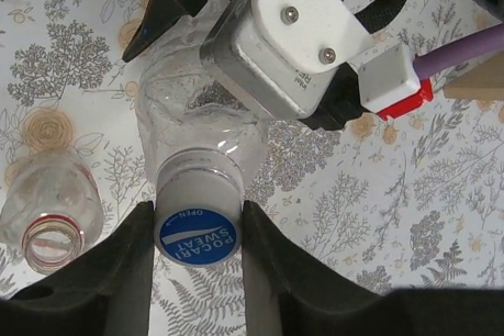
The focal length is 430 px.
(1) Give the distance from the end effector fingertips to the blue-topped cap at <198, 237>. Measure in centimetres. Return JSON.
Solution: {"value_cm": 1.8}
